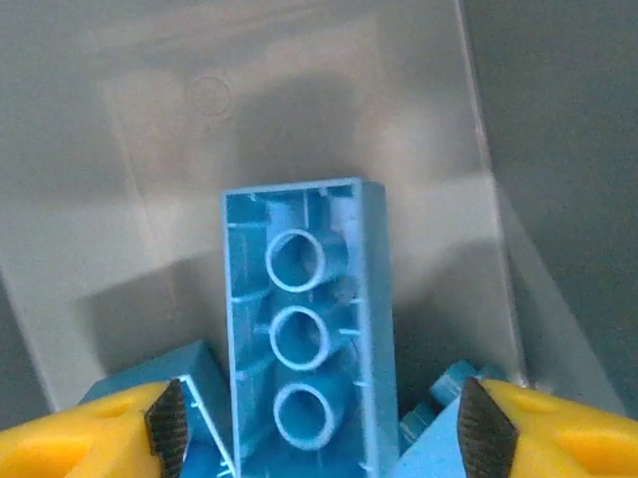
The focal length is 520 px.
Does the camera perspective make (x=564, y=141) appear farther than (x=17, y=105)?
No

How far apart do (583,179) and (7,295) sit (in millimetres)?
134

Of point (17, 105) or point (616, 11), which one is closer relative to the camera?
point (616, 11)

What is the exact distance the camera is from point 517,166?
0.11 metres

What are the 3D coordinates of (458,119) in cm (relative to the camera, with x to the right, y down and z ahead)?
(3.5, -3.0, 12.7)

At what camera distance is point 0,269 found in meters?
0.13

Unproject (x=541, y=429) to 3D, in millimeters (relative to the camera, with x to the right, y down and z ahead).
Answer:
(31, 26, 72)

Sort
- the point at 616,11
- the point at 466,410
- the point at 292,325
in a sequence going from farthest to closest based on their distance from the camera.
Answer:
the point at 292,325 → the point at 466,410 → the point at 616,11

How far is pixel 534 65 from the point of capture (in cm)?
9.5

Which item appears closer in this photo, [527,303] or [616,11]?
[616,11]

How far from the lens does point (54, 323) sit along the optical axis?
134 mm

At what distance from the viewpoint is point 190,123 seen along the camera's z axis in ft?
0.41

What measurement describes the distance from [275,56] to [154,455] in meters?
0.09

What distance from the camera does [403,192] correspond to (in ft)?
0.43

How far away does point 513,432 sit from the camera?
7.2 centimetres

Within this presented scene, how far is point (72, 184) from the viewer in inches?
4.99

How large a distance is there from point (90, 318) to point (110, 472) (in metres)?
0.08

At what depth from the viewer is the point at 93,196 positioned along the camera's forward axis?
5.02 inches

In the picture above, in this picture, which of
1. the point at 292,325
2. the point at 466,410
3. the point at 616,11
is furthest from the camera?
the point at 292,325

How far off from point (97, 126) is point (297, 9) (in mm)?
56

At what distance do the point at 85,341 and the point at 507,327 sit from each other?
11.3cm

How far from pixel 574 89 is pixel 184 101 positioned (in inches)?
3.35

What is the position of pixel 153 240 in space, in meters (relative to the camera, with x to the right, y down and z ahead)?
(-0.042, 0.000, 0.131)
